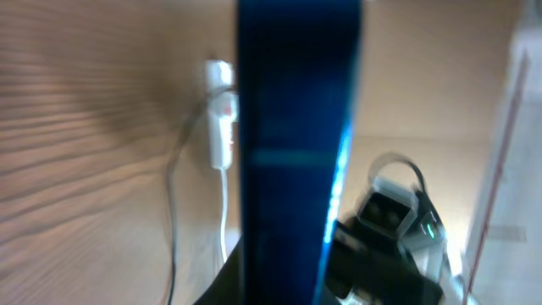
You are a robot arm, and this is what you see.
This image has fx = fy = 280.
Relative to the camera, the surface at 13,152 sits at a depth of 16.5 cm.
The camera's distance to the surface at 182,193 comes out to 41.6 cm.
The surface at 138,21 appears at a camera distance of 28.3 cm.
The surface at 56,41 is at a depth of 18.9 cm.
The surface at 151,129 appears at a camera distance of 31.9 cm.
Along the camera's viewing axis, the surface at 383,279 is 26.2 cm out.
From the lens, the surface at 92,192 is about 23.1 cm away.
